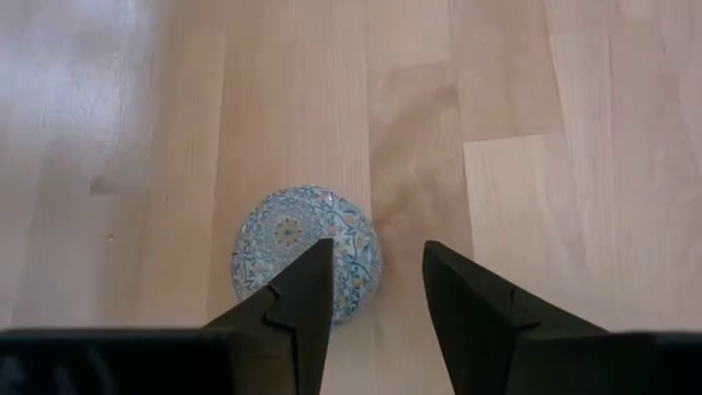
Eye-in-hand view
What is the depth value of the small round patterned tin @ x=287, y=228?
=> 14.5 centimeters
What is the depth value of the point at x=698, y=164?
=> 14.9 centimeters
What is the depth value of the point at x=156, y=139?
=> 22.6 centimeters
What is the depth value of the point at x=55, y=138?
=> 24.8 centimeters
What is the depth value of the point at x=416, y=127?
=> 18.4 centimeters
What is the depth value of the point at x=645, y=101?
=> 16.0 centimeters
